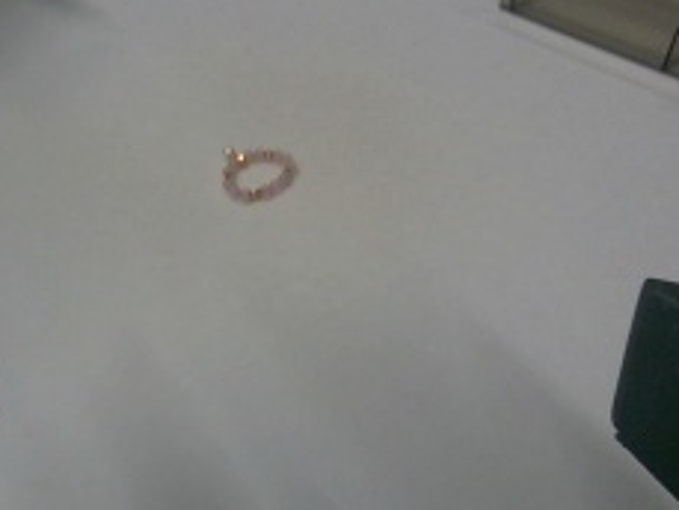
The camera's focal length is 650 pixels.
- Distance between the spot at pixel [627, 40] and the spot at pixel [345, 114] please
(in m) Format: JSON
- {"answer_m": 0.115}
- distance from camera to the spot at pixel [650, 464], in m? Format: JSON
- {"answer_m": 0.090}
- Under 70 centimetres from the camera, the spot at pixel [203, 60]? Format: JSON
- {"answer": true}
